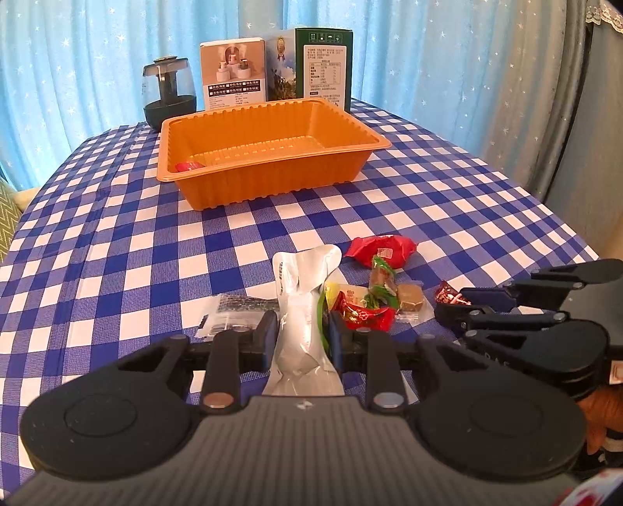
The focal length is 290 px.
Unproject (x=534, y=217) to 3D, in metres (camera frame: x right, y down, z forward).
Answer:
(0.342, -0.042, 0.329)

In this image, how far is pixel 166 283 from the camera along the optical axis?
239mm

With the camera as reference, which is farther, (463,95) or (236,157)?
(463,95)

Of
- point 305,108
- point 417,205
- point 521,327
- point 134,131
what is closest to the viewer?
point 521,327

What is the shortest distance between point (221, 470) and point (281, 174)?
1.003ft

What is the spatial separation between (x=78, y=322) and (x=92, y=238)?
12.5 cm

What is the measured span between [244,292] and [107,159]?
1.479 ft

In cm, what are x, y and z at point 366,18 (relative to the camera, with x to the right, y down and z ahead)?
(18.6, -67.0, 64.8)

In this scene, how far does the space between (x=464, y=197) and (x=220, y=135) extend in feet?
1.253

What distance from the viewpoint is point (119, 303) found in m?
0.216

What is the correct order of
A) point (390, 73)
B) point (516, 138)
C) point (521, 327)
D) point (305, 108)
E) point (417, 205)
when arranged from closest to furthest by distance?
1. point (521, 327)
2. point (417, 205)
3. point (305, 108)
4. point (390, 73)
5. point (516, 138)

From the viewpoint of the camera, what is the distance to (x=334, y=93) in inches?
21.21

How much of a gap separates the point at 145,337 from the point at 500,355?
0.237m

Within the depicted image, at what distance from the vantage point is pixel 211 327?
0.186 m

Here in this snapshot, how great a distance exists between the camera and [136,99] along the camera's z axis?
757 millimetres

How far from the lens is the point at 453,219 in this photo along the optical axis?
1.049ft

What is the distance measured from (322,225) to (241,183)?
0.328 feet

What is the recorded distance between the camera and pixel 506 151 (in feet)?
3.281

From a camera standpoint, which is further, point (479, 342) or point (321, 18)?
point (321, 18)

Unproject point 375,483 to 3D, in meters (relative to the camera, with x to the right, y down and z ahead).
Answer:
(0.012, 0.041, 0.036)

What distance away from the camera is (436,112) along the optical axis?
87.2cm

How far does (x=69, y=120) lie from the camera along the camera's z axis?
0.725 m

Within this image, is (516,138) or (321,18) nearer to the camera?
(321,18)
